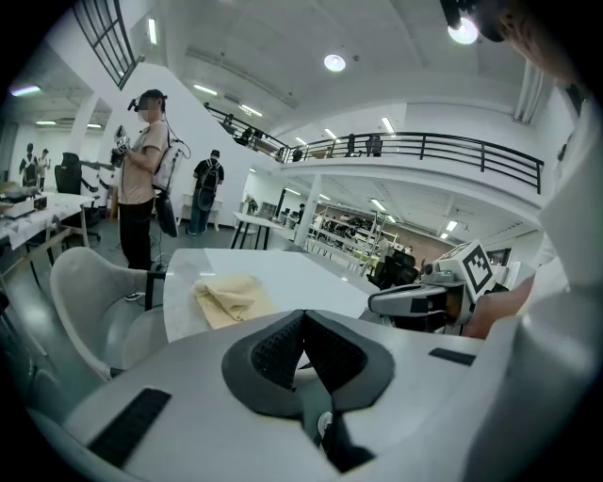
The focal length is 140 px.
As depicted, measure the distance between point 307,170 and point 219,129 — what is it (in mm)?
2966

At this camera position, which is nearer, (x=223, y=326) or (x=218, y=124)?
(x=223, y=326)

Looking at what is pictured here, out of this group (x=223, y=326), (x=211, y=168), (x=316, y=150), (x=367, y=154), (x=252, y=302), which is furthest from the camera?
(x=316, y=150)

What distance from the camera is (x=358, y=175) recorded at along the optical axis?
3.23 metres

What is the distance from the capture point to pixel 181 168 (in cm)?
252.7

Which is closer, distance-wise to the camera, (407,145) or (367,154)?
(407,145)

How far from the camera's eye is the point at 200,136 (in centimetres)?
254.4

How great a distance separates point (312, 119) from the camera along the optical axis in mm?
5029

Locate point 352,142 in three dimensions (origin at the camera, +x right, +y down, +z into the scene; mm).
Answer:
(1516, -2959, 3688)

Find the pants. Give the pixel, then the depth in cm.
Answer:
[231,297], 32.8 cm

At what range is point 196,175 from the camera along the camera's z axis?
8.034 ft

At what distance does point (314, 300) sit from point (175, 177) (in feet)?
13.00

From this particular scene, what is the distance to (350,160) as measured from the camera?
10.902 ft

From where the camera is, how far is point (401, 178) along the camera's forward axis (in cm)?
248.2

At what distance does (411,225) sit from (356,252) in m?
3.87

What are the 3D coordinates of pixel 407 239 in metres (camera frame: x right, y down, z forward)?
(4.915, -0.030, 5.818)

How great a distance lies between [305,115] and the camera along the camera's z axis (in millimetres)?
5144

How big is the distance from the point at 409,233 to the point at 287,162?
6509 mm
